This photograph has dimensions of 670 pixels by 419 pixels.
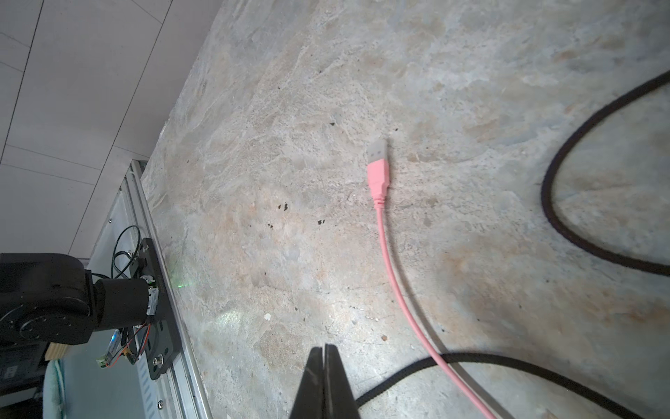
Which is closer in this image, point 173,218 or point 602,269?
point 602,269

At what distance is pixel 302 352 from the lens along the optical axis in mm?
203

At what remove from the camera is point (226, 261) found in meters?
0.28

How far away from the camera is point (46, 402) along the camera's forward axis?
1.842 feet

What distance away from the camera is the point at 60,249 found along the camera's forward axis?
53.9 cm

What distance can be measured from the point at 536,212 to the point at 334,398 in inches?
5.57

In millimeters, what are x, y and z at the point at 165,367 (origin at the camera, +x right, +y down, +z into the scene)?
(-205, 172, 307)

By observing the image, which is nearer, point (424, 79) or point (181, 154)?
point (424, 79)

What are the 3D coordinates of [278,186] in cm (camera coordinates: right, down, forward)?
(-4.7, -3.8, 24.8)

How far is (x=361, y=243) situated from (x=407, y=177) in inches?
2.27

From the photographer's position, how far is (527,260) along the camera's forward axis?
0.13 metres

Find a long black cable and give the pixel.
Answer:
(578, 240)

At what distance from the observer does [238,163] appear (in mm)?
295

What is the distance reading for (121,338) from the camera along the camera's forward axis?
1.050ft

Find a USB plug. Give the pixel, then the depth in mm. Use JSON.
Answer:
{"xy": [378, 170], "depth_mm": 179}

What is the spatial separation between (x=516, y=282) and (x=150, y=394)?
1.437 feet

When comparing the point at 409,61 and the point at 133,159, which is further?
the point at 133,159

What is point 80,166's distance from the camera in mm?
465

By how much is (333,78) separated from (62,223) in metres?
0.65
